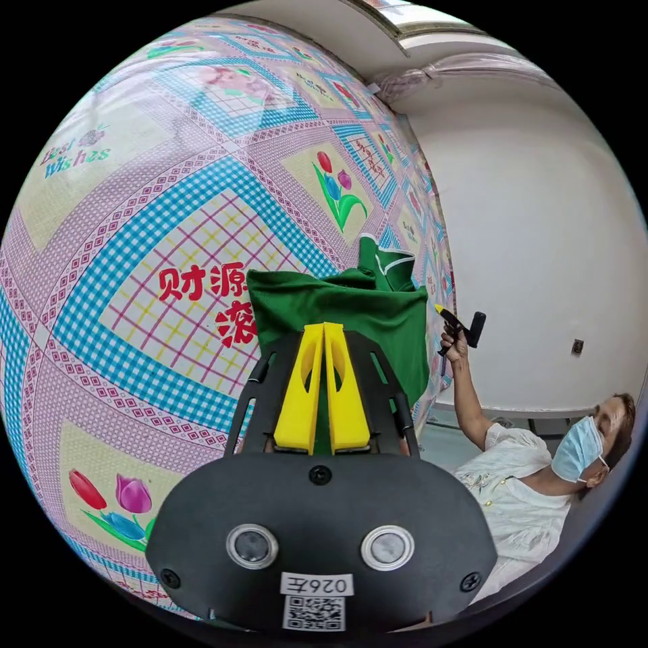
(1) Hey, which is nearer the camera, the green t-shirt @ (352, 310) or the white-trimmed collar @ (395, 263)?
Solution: green t-shirt
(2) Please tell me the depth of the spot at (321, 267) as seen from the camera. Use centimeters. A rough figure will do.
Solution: 32
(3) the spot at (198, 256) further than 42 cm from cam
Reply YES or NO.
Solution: NO
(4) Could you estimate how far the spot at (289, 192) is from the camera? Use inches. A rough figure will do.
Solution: 10
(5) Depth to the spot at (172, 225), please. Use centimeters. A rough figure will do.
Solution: 15
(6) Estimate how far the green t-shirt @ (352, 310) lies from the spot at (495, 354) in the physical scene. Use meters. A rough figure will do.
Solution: 1.67
